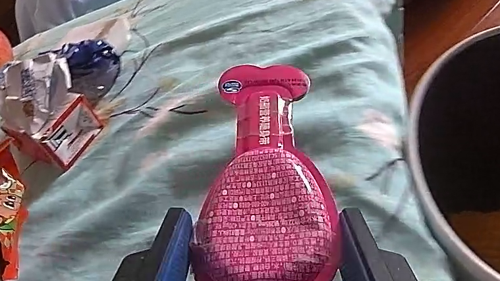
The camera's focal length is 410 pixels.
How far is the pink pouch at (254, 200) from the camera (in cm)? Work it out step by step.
Actual span ≈ 3.8 cm
Edge pixels: (204, 200), (334, 200)
Span in the image = 334 − 204 = 130 px
Depth = focal length × actual span / span in the image = 410 × 3.8 / 130 = 12.0 cm
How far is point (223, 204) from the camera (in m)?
0.115
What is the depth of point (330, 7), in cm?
27.9
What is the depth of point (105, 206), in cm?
21.3
